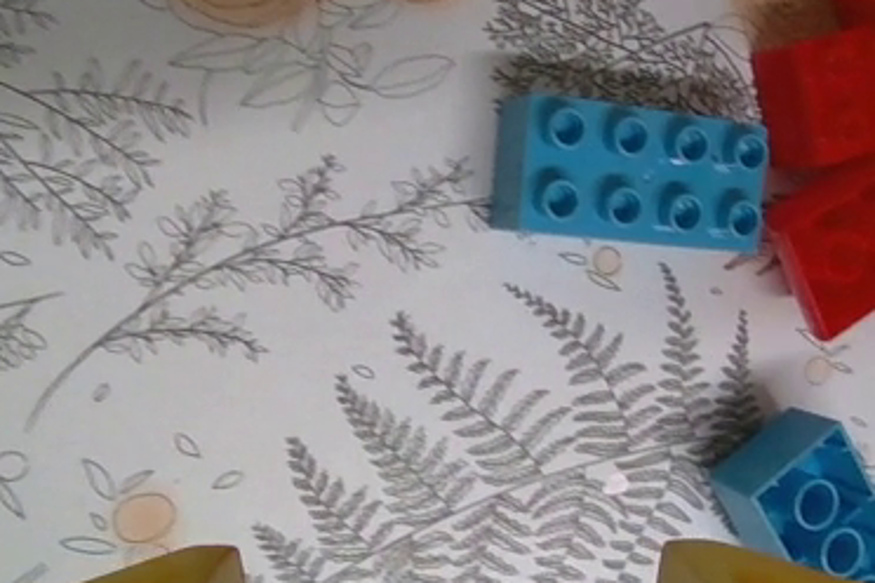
Which side of the small blue plastic brick @ (x=800, y=504), left or right in the camera view, faces away from the square blue lego @ (x=598, y=170)? -> right
To move the view from the square blue lego @ (x=598, y=170) over to the small blue plastic brick @ (x=800, y=504), should the frame pan right or left? -> right
